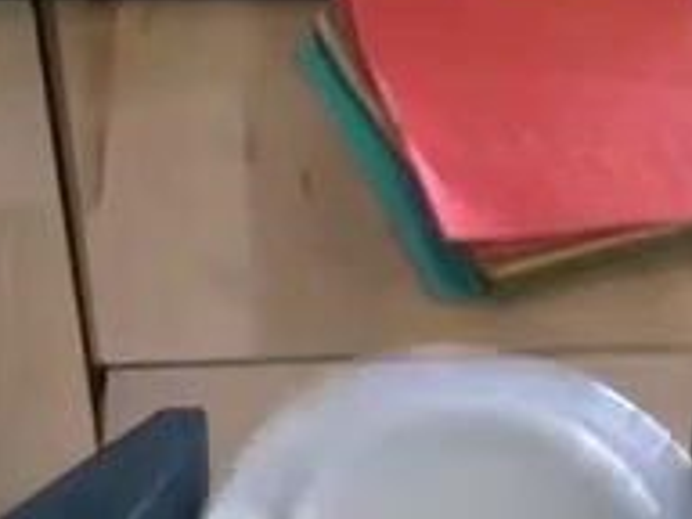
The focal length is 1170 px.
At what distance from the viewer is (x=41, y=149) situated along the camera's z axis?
0.364 metres

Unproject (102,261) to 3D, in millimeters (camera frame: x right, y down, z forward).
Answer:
(-69, 0, 332)

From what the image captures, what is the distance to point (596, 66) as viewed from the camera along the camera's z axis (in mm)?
380

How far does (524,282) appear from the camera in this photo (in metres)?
0.335

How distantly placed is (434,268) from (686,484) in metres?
0.240

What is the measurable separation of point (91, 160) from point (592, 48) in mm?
166

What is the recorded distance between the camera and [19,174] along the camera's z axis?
0.355 metres

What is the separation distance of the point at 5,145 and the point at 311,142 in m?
0.096

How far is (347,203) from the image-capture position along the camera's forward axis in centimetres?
35.5

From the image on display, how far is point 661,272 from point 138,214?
0.154 meters

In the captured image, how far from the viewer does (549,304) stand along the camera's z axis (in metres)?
0.330

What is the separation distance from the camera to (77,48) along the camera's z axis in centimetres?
40.0

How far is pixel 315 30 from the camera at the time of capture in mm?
404

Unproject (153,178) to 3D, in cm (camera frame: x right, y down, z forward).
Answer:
(-5.9, -2.5, 35.7)

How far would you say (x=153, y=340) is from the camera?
31.3cm

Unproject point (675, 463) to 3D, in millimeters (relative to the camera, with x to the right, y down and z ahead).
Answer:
(27, 17, 96)
